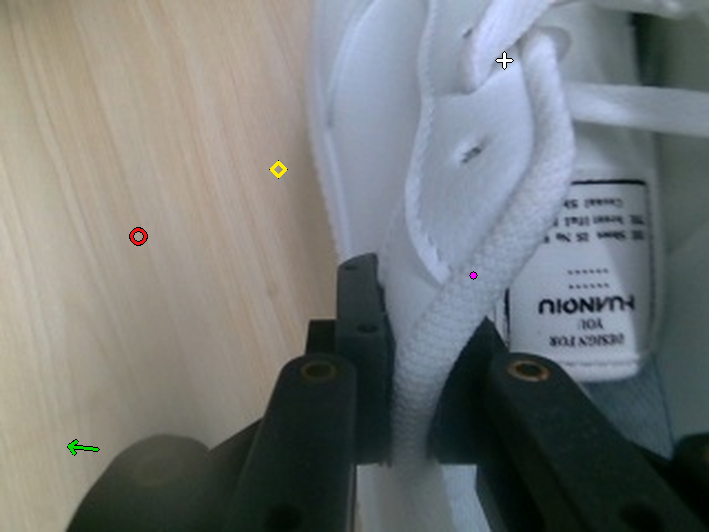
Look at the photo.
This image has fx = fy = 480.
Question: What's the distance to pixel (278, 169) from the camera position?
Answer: Roughly 21.1 centimetres.

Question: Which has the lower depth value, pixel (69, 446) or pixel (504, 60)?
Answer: It's pixel (504, 60).

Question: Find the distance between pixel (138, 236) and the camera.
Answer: Somewhere near 20.3 centimetres.

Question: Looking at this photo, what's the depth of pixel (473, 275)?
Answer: Looks like 8.1 centimetres.

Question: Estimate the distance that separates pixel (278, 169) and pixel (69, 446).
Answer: It's about 14.1 centimetres.

